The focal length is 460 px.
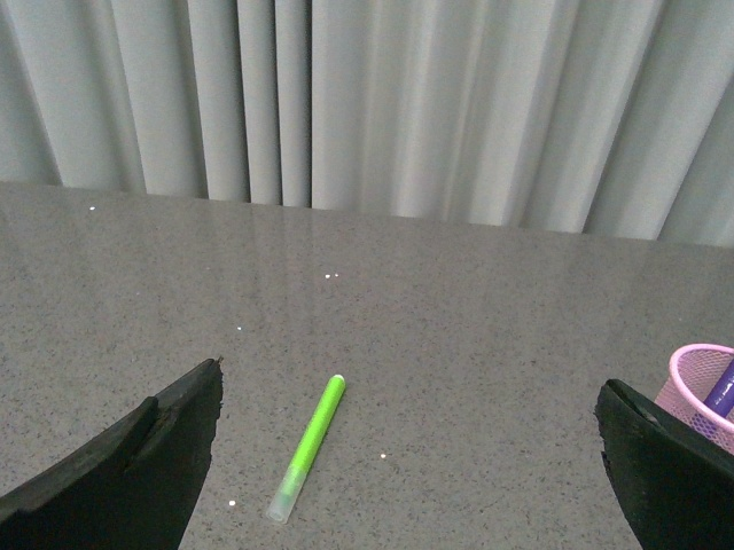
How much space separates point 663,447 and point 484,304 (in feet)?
1.502

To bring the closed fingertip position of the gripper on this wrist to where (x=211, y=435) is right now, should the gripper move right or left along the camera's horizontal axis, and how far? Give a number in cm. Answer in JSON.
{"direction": "left", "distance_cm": 4.1}

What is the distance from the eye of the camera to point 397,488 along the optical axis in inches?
13.00

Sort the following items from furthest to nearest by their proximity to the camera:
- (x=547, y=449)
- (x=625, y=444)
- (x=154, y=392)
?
(x=154, y=392), (x=547, y=449), (x=625, y=444)

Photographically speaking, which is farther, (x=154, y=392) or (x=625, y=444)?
(x=154, y=392)

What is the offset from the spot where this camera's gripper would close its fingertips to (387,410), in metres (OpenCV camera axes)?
(0.009, 0.089, 0.289)

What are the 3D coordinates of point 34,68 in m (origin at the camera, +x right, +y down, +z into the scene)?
(-0.471, -0.304, 0.645)

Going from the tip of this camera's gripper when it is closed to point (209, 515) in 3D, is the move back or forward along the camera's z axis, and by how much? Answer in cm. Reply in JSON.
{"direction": "forward", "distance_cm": 20.6}

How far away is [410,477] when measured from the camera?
33.8cm

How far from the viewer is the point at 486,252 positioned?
637mm

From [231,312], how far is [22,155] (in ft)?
1.793

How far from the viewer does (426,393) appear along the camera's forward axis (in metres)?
0.409

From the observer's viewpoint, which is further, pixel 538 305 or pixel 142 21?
pixel 142 21

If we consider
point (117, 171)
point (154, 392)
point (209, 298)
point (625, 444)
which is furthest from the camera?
point (117, 171)

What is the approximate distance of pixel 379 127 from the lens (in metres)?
0.664

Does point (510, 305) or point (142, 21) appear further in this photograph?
point (142, 21)

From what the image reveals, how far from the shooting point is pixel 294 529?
0.302 meters

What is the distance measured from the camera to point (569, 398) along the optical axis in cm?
41.1

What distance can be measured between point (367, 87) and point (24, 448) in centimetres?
55.5

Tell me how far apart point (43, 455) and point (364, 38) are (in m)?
0.570

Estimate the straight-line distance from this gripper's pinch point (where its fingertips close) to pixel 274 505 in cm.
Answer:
25.5

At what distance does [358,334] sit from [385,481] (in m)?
0.170

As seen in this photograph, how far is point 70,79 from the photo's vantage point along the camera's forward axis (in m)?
0.666

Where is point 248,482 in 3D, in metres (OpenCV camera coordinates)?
(-0.085, 0.145, 0.329)

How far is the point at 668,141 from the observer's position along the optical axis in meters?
0.623

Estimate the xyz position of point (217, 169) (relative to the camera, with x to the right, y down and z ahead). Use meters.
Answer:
(-0.228, -0.173, 0.699)

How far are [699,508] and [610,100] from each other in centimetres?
65.1
